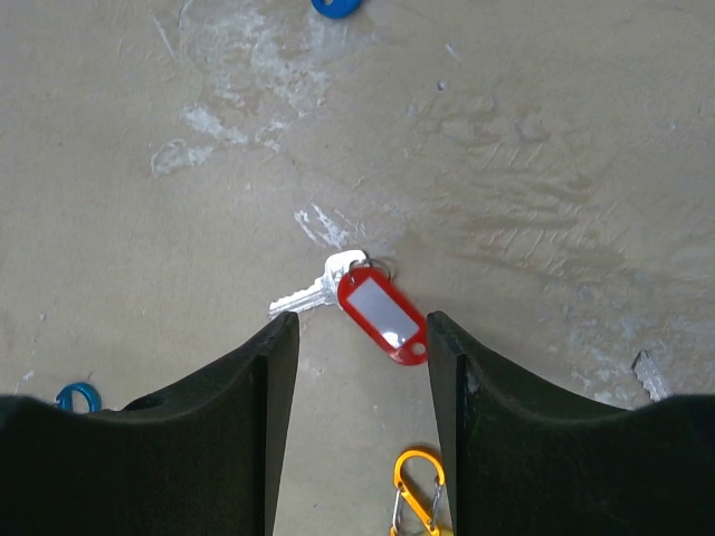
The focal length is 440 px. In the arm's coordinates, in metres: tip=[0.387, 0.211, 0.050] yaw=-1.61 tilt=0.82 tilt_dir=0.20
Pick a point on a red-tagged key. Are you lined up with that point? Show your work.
Red-tagged key: pixel (373, 302)
Spot straight below the gripper: (381, 304)
Error right in the image: about -0.003 m
Error up in the image: about 0.001 m
Image right, in the arm's axes = (cos(yaw), sin(yaw)) = (cos(-1.61), sin(-1.61)) = (-0.039, -0.999)
Image up, in the arm's axes = (-sin(yaw), cos(yaw)) = (0.999, -0.039)
Move = error right * image right + error up * image up = -0.003 * (-0.039, -0.999) + 0.001 * (0.999, -0.039) = (0.001, 0.003) m
Goal = tip + move = (0.387, 0.211) + (0.001, 0.003) = (0.388, 0.214) m
Distance to move = sqrt(0.001^2 + 0.003^2) = 0.003 m
Lined up (within 0.02 m)? 0.003 < 0.02, so yes
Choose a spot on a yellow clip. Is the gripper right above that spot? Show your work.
Yellow clip: pixel (406, 496)
Spot straight below the gripper: (381, 304)
Error right in the image: about 0.010 m
Error up in the image: about -0.085 m
Image right, in the arm's axes = (cos(yaw), sin(yaw)) = (cos(-1.61), sin(-1.61)) = (-0.039, -0.999)
Image up, in the arm's axes = (-sin(yaw), cos(yaw)) = (0.999, -0.039)
Move = error right * image right + error up * image up = 0.010 * (-0.039, -0.999) + (-0.085) * (0.999, -0.039) = (-0.085, -0.007) m
Goal = tip + move = (0.387, 0.211) + (-0.085, -0.007) = (0.302, 0.204) m
Distance to move = sqrt((-0.085)^2 + (-0.007)^2) = 0.085 m
Lined up (within 0.02 m)? 0.085 >= 0.02, so no
